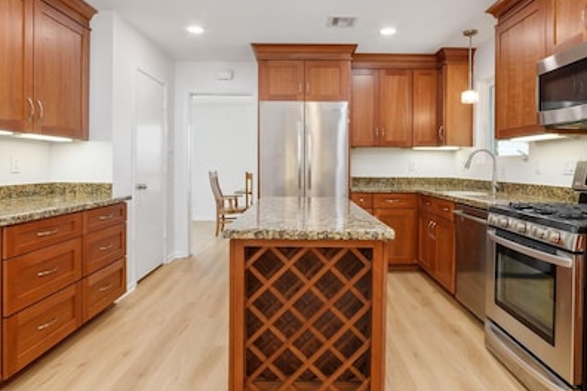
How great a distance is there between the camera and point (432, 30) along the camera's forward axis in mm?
3852

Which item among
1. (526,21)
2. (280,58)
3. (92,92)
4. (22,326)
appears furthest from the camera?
(280,58)

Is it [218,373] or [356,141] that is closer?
[218,373]

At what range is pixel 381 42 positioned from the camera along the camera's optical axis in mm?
4269

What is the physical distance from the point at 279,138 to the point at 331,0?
1.63 metres

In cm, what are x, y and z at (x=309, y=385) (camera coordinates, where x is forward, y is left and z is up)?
(199, -8, -88)

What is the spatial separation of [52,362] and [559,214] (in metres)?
3.03

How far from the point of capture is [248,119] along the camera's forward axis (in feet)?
27.7

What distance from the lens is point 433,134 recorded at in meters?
4.81

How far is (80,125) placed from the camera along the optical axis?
3395 millimetres

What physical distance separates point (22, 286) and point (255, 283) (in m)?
1.35

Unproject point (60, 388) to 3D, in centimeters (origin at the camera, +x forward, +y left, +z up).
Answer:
(232, 124, -102)

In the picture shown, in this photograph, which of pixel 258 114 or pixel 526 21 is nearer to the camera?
pixel 526 21

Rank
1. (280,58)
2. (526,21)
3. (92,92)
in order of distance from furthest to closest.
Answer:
(280,58) > (92,92) > (526,21)

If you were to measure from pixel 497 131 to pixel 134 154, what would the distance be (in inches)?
126

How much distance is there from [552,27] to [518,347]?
6.47 ft

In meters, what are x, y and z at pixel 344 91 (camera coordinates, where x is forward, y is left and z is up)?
(4.41, -0.56, 1.15)

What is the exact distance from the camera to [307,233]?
169 centimetres

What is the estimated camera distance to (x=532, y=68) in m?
2.73

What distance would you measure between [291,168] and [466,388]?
2.69 meters

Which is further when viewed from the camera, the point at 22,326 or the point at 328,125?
the point at 328,125

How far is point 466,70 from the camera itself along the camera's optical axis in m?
4.57

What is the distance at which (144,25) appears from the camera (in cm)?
383
